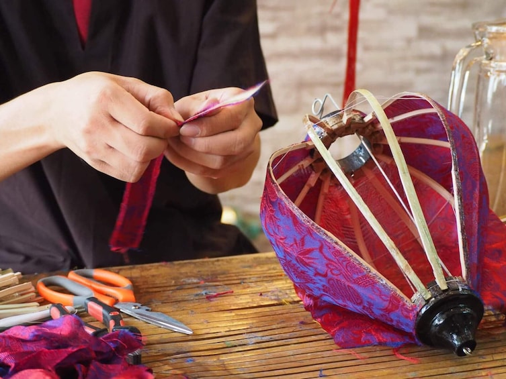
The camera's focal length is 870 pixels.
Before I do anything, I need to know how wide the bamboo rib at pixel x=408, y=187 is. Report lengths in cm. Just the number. 1.1
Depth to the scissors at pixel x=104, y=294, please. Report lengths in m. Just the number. 1.047
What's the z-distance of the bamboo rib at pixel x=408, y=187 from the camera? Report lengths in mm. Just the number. 904
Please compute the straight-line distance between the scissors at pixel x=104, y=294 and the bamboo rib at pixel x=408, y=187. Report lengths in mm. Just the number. 391
